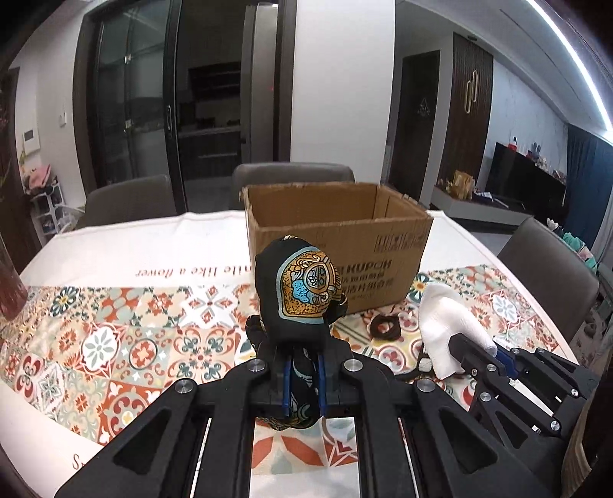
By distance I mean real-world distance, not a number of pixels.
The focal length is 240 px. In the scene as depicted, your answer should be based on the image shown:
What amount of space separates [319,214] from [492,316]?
14.83 inches

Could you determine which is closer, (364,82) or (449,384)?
(449,384)

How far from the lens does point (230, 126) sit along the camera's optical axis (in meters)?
2.722

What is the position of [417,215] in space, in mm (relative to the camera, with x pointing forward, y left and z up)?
(306, -163, 65)

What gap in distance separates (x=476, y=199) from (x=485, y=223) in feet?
1.272

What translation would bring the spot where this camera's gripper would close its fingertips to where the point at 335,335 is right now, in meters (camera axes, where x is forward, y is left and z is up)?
(0.177, -0.043, -0.067)

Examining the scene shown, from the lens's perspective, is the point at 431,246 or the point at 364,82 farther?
the point at 364,82

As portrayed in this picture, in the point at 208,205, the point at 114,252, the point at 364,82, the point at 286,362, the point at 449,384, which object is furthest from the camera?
the point at 208,205

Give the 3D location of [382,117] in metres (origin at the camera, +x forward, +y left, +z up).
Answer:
(1.175, -0.477, 0.864)

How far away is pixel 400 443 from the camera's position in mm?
42

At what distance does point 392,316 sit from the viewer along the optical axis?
0.314 metres

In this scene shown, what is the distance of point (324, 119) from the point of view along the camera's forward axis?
1.170 m

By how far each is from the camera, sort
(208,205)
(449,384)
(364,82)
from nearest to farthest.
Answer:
(449,384) → (364,82) → (208,205)

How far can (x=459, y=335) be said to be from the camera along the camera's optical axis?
0.445 ft

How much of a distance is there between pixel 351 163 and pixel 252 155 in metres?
0.673

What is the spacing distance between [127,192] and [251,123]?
42.33 inches

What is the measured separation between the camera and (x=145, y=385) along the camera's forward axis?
8.51 inches

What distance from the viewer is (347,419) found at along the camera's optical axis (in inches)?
8.32

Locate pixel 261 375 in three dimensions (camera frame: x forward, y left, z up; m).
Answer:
(0.074, 0.015, -0.040)

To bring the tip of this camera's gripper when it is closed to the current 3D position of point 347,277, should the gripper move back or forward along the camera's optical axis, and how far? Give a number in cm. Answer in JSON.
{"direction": "forward", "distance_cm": 15.5}

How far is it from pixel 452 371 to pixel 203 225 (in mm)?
578

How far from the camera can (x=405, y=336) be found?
0.999 ft

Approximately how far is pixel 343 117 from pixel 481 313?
1.248m

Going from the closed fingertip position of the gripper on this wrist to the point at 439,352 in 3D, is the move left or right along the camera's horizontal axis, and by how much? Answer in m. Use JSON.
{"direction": "right", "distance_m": 0.102}

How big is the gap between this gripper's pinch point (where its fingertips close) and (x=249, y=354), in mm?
182

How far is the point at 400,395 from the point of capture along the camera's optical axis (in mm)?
66
